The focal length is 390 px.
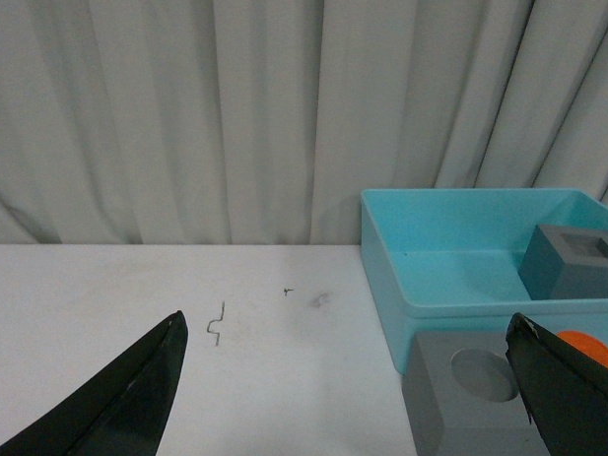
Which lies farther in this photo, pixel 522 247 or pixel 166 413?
pixel 522 247

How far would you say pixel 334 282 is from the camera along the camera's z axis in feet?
1.719

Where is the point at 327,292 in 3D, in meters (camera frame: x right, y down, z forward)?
(0.030, 0.082, 0.506)

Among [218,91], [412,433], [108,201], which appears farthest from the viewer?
[108,201]

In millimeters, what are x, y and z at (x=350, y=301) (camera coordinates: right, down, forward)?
(58, 92, 490)

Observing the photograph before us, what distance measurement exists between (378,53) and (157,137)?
27.9cm

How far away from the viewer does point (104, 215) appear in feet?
1.858

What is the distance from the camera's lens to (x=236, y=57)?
431 millimetres

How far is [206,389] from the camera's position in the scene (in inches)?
14.92

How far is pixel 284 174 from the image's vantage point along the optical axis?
0.529m

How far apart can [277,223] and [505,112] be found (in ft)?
1.092

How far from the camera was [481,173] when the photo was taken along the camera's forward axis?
21.38 inches

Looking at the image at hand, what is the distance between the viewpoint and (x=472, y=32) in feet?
1.454

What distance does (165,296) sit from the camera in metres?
0.495

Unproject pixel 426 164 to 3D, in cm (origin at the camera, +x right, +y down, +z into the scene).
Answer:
(16.6, -8.6, 53.7)

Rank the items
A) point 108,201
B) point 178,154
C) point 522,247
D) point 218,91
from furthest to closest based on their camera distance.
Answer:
1. point 522,247
2. point 108,201
3. point 178,154
4. point 218,91

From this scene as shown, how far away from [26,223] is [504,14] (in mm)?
686

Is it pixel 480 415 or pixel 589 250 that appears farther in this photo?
pixel 589 250

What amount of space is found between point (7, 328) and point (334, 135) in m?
0.446

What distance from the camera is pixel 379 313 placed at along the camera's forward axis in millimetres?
453

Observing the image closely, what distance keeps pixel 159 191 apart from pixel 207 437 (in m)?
0.321

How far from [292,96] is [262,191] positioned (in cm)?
13.7

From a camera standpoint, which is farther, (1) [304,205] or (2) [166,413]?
(1) [304,205]
